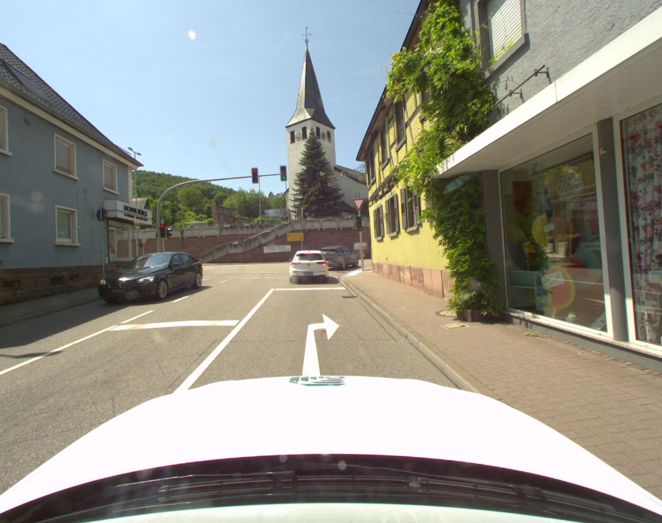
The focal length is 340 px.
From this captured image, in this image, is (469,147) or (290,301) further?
(290,301)

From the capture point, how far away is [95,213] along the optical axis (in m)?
14.7

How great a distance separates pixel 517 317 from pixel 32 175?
48.1ft

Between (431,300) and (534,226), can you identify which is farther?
(431,300)

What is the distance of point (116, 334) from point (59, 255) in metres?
8.71

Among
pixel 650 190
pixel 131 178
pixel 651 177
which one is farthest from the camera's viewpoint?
pixel 131 178

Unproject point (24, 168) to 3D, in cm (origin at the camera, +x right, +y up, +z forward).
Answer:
(-1017, 302, 1065)

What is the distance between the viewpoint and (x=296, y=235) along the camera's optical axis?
4300 centimetres

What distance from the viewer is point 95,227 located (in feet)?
48.2

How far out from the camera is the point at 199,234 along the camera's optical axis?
148ft

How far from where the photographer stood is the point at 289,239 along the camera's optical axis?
42.9 metres

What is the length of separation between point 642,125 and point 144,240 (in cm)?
4621

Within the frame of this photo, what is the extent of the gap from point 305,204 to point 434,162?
148 feet

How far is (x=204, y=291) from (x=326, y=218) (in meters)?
31.6

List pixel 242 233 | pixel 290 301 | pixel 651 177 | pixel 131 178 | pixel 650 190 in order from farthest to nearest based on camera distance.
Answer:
pixel 242 233, pixel 131 178, pixel 290 301, pixel 651 177, pixel 650 190

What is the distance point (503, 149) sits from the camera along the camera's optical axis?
486cm

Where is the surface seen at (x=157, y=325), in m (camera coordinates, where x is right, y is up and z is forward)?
(-3.58, -1.29, 6.88)

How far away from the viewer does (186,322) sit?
699 centimetres

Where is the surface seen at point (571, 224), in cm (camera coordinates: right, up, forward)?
(361, 56, 536)

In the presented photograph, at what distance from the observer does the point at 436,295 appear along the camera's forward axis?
9284 millimetres

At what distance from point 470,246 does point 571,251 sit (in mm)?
1485

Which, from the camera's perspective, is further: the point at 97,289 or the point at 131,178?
the point at 131,178

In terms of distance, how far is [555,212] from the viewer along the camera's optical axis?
5612mm
